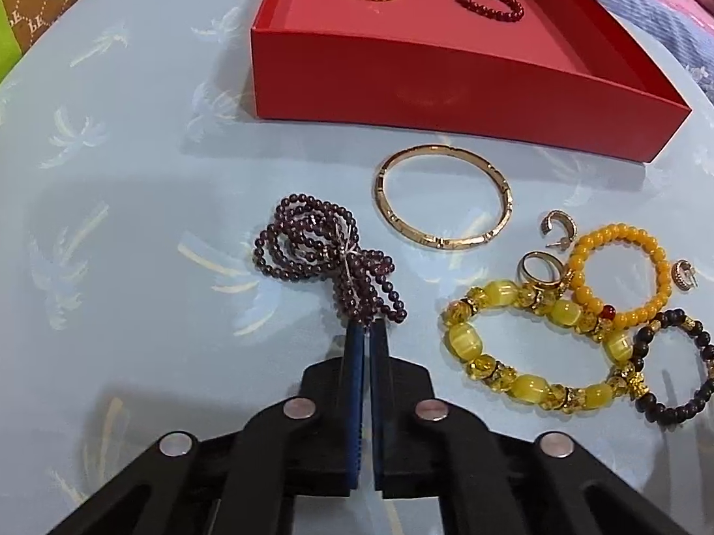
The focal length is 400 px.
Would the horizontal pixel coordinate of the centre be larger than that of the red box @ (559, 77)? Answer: No.
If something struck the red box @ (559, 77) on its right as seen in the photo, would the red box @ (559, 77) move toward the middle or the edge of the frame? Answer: The middle.
